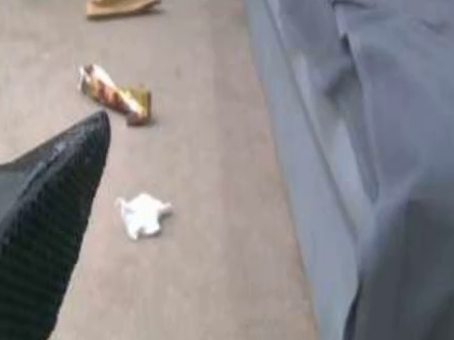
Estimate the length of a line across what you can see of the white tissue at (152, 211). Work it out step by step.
Real size ≈ 7.3 cm
Endpoints: (123, 220), (170, 207)
Size in pixels = √((170 − 123)² + (220 − 207)²) = 49 px
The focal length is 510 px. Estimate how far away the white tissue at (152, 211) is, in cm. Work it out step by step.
Depth = focal length × real size / size in pixels = 510 × 7.3 / 49 = 76.0 cm
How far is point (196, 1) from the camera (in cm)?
164.8
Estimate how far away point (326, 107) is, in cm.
57.4
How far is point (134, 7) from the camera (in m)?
1.452
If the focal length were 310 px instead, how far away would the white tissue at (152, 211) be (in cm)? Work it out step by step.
Depth = focal length × real size / size in pixels = 310 × 7.3 / 49 = 46.2 cm
